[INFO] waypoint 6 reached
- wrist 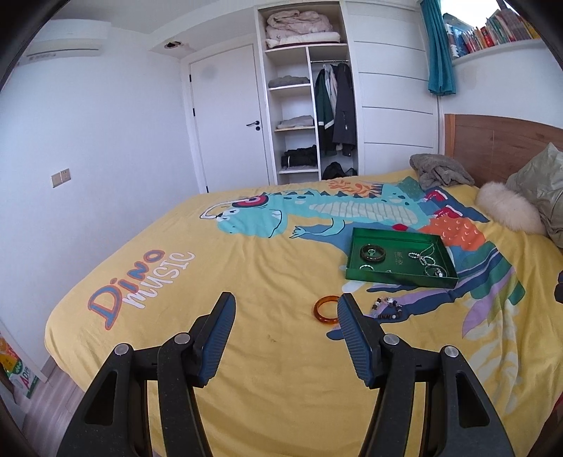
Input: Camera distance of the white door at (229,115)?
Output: The depth of the white door at (229,115) is 2.11 meters.
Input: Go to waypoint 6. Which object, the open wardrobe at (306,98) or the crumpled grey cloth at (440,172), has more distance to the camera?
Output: Comparing how far the open wardrobe at (306,98) and the crumpled grey cloth at (440,172) are from the camera, the farther is the open wardrobe.
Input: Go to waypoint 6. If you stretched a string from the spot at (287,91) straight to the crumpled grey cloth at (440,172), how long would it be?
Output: From the spot at (287,91) to the crumpled grey cloth at (440,172) it is 1.49 meters.
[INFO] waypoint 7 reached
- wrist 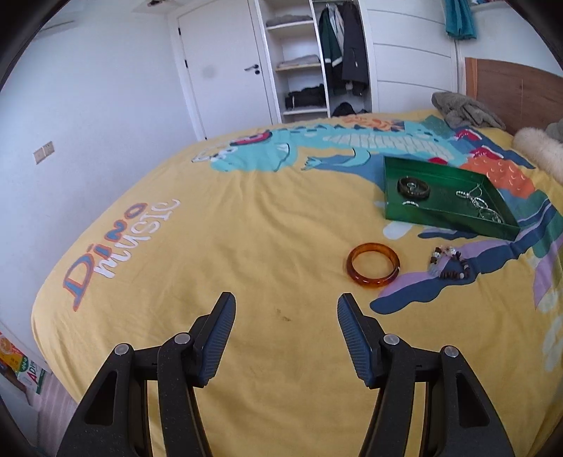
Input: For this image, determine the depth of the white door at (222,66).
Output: Relative to the camera, the white door at (222,66) sits at a depth of 1.64 meters.
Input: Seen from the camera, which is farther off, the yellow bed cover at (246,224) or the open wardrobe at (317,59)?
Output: For the yellow bed cover at (246,224) versus the open wardrobe at (317,59), the deeper object is the open wardrobe.
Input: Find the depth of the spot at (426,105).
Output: Along the camera's viewing axis, the spot at (426,105) is 1.13 meters out.
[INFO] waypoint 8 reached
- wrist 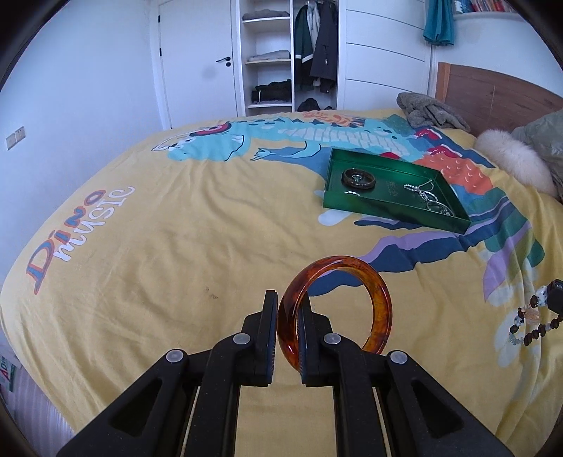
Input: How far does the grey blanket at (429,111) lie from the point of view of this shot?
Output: Measured from the camera, the grey blanket at (429,111) is 0.66 meters away.
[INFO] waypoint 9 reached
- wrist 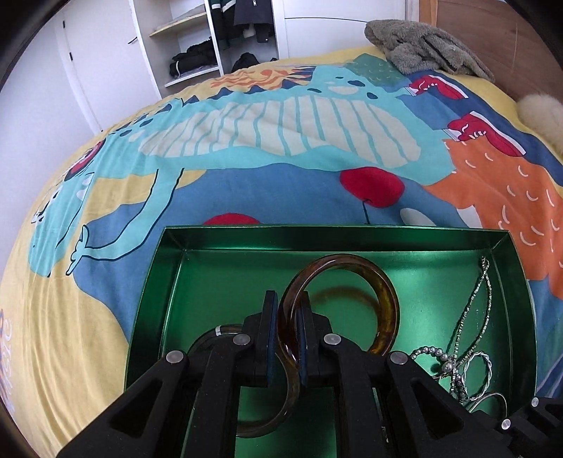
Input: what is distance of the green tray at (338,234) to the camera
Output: The camera is separated from the green tray at (338,234) by 0.14 meters.
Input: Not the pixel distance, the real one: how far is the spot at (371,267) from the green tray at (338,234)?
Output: Going straight from the spot at (371,267) to the green tray at (338,234) covers 0.03 meters.
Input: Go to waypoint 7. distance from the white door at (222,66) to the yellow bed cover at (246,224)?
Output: Between the white door at (222,66) and the yellow bed cover at (246,224), the distance is 2.24 meters.
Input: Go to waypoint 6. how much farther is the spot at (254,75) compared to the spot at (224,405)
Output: The extra depth of the spot at (254,75) over the spot at (224,405) is 1.57 meters.
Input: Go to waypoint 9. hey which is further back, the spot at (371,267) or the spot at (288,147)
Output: Seen from the camera, of the spot at (371,267) and the spot at (288,147) the further one is the spot at (288,147).
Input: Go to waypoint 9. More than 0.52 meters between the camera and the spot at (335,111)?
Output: no
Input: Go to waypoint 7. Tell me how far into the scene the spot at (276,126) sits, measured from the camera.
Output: From where the picture was taken, the spot at (276,126) is about 1.03 meters away.
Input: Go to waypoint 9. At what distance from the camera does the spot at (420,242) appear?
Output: From where the picture was taken, the spot at (420,242) is about 0.14 meters away.
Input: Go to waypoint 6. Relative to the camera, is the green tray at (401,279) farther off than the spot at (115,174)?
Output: no
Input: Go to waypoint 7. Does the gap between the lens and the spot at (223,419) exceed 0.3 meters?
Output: no
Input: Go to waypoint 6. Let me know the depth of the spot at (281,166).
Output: The camera sees the spot at (281,166) at a depth of 1.94 meters.
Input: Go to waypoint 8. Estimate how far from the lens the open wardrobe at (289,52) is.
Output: The estimated depth of the open wardrobe at (289,52) from the camera is 1.21 meters.
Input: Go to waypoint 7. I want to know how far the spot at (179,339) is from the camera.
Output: From where the picture was taken, the spot at (179,339) is about 0.07 meters away.
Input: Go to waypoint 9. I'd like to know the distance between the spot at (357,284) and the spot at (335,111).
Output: A straight line from the spot at (357,284) to the spot at (335,111) would be 0.26 meters long.
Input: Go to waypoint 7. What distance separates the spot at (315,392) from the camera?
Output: Along the camera's viewing axis, the spot at (315,392) is 0.18 meters out.
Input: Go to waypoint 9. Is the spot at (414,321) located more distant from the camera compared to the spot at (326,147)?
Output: no
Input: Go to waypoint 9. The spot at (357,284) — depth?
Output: Measured from the camera, the spot at (357,284) is 0.14 meters away.
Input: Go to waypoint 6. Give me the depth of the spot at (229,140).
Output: From where the picture was taken, the spot at (229,140) is about 2.26 meters away.
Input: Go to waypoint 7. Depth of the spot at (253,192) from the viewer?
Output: Measured from the camera, the spot at (253,192) is 0.47 meters away.
